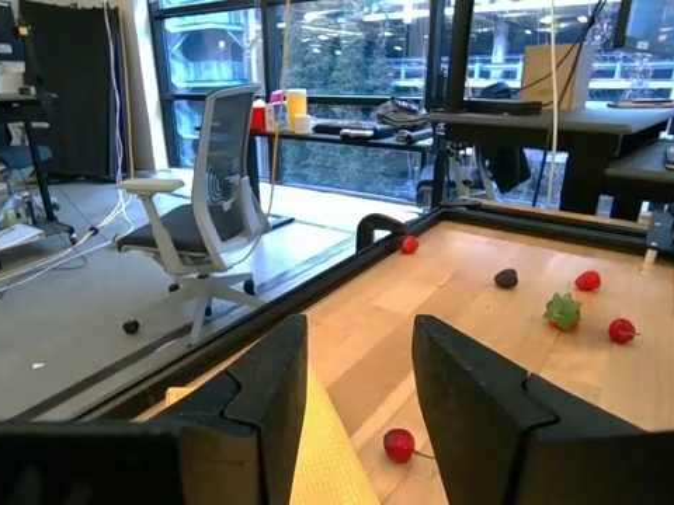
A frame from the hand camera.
Is the red berry at (396, 439) left or right of the fingertips from this viewpoint?
Right.
Taking the red berry at (396, 439) as reference, does the tan board at (671, 380) lie to the right or left of it in the picture?
Right.
